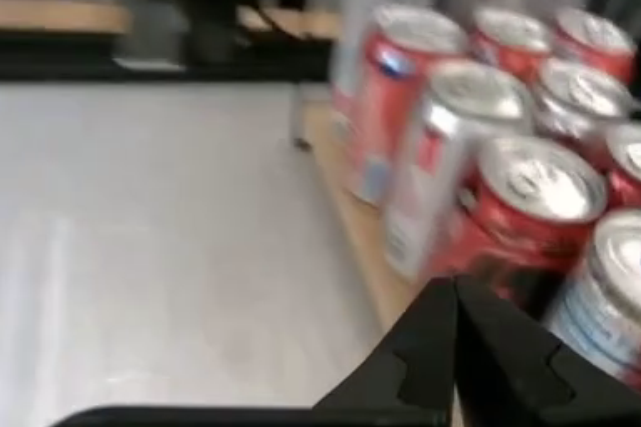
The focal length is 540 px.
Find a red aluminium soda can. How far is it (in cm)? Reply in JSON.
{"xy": [513, 42], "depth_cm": 32.7}
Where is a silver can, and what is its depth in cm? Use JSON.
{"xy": [471, 109], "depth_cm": 25.8}
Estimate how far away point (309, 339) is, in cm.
34.0
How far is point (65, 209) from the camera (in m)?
0.377
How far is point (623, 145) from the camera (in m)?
0.259
